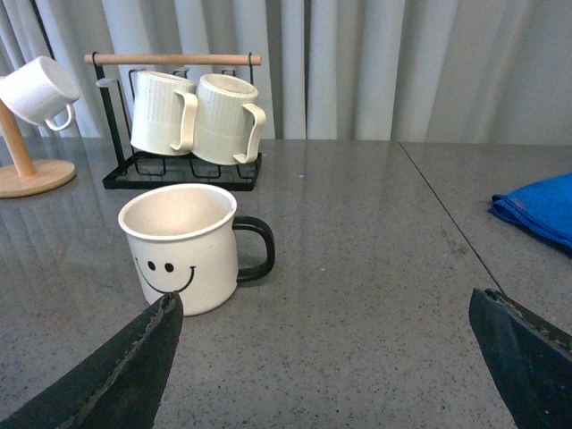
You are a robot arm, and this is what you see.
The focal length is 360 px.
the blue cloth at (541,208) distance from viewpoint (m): 0.416
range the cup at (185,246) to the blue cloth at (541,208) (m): 0.407
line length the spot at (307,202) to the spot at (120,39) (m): 0.491
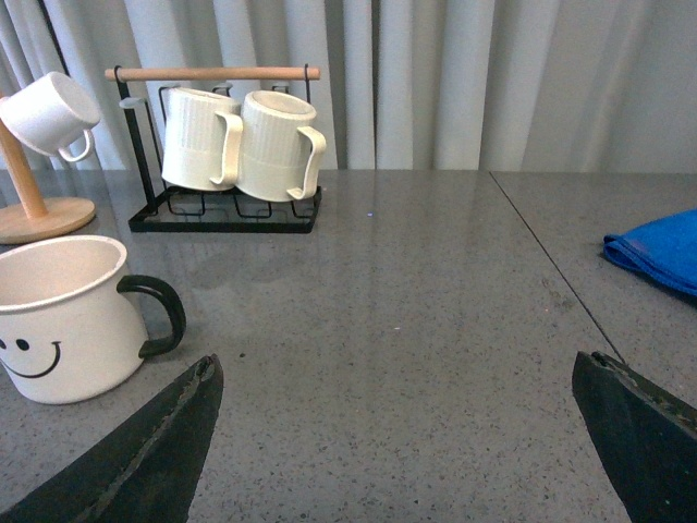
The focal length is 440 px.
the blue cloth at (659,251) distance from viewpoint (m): 0.416
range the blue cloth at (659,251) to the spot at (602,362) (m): 0.411
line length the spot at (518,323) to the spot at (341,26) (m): 0.517
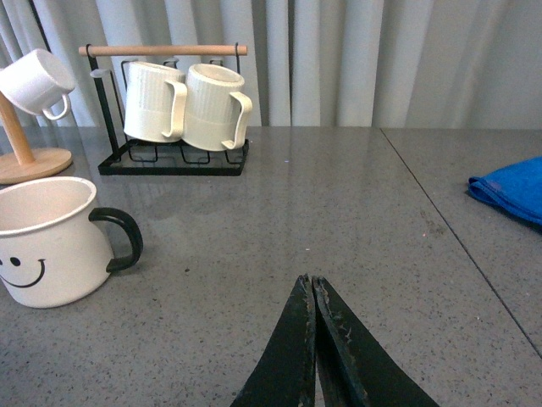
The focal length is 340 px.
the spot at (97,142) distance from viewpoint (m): 0.649
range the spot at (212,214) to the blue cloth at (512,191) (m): 0.371
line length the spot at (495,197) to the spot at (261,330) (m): 0.341
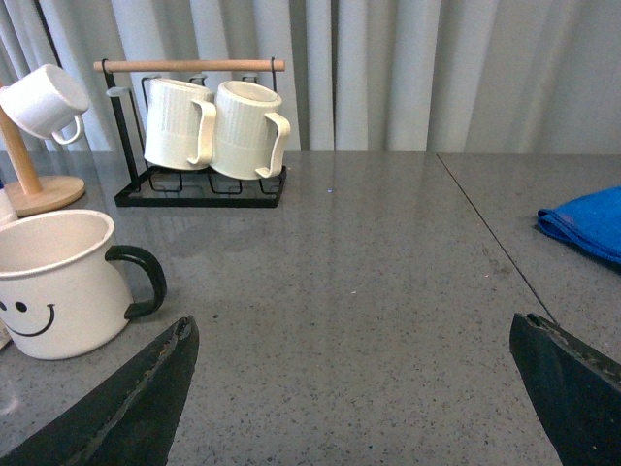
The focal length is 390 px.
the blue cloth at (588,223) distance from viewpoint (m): 0.416
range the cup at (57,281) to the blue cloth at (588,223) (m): 0.498
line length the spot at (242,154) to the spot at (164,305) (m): 0.198
